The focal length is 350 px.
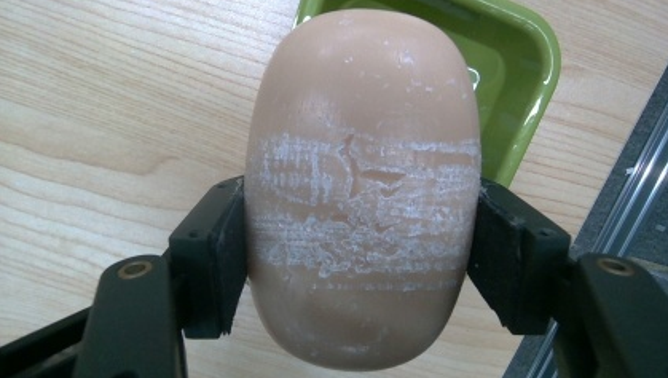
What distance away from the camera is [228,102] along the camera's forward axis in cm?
14.8

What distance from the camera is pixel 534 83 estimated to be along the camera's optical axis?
11.8 cm

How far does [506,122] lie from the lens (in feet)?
0.416

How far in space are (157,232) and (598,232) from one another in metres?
1.111

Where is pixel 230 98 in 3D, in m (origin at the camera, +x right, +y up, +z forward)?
(-0.044, 0.039, 0.147)

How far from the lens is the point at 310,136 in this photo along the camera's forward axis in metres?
0.072

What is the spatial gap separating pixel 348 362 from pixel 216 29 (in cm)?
13.3

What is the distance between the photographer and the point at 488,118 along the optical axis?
5.38 inches

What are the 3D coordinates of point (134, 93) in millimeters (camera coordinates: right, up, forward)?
(-85, 41, 147)

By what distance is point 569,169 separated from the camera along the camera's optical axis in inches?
6.32

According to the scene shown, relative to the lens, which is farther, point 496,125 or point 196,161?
point 196,161

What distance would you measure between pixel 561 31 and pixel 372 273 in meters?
0.143

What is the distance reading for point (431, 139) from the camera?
72 mm

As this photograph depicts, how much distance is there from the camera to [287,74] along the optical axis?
7.4 cm

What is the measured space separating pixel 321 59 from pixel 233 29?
0.088 metres

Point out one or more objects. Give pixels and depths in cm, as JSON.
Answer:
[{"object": "soap", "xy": [364, 182], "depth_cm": 7.1}]

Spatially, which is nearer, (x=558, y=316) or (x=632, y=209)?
(x=558, y=316)
